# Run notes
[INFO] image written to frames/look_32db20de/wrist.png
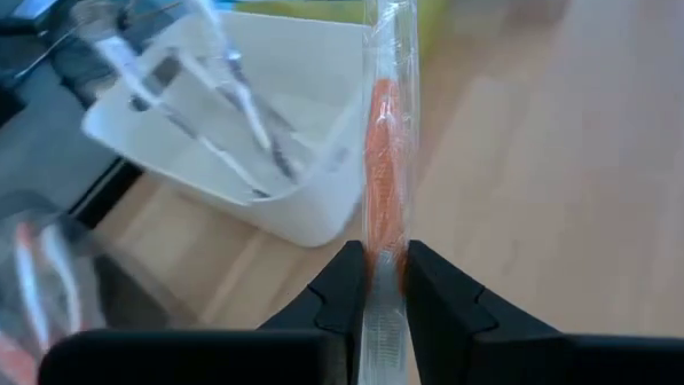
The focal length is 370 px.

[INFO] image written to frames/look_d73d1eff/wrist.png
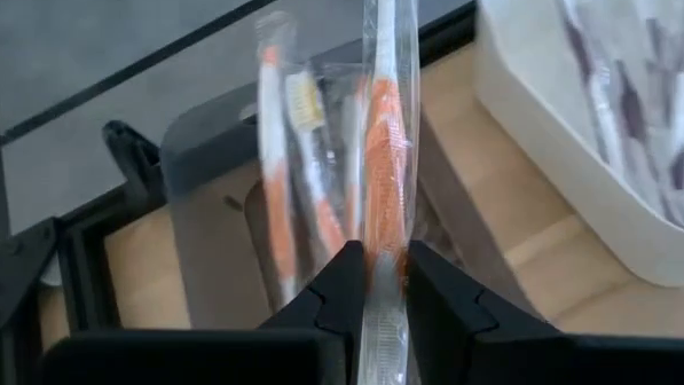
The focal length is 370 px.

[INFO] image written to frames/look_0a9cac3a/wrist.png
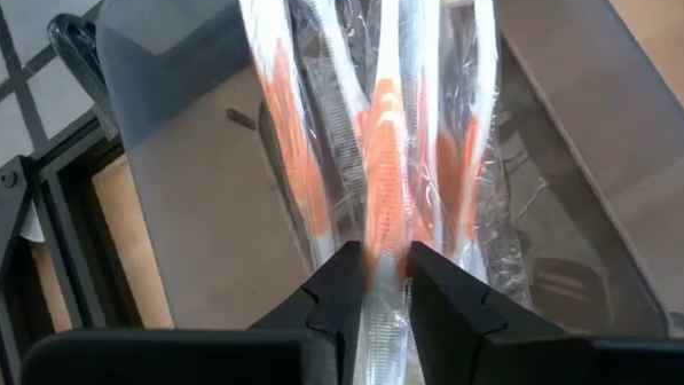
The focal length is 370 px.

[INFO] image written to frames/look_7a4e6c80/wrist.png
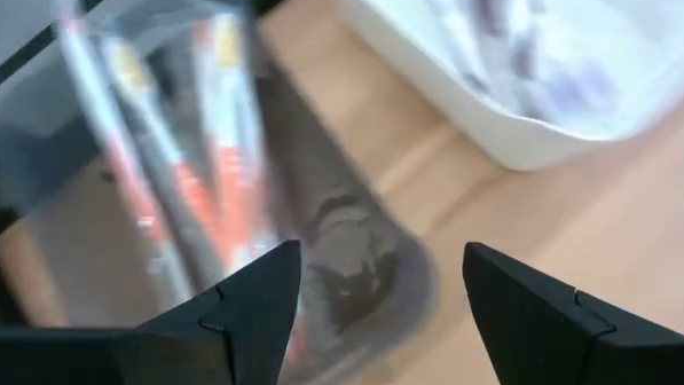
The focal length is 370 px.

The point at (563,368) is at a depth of 64 millimeters.
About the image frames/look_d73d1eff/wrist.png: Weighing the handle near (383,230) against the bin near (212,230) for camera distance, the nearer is the handle.
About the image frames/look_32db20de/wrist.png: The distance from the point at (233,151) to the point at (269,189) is 42 millimeters.
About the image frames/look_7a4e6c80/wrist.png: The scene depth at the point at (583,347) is 59 millimeters.
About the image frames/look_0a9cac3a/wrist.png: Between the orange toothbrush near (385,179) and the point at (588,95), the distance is 109 millimeters.
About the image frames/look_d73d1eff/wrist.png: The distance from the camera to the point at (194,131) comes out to 238 millimeters.
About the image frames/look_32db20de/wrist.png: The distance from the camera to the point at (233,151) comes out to 277 millimeters.
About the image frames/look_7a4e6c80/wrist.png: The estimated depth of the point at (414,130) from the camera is 237 millimeters.
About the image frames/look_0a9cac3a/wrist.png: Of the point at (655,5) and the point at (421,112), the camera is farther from the point at (655,5).
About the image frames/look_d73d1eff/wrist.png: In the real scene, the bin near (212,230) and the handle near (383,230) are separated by 191 millimeters, point to point.
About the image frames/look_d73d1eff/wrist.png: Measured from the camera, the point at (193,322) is 239 millimeters away.
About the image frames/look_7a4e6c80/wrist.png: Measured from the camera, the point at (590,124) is 209 millimeters away.
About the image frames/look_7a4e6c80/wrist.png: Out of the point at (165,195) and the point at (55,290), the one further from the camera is the point at (55,290).
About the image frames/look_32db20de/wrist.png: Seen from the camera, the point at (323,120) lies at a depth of 316 millimeters.
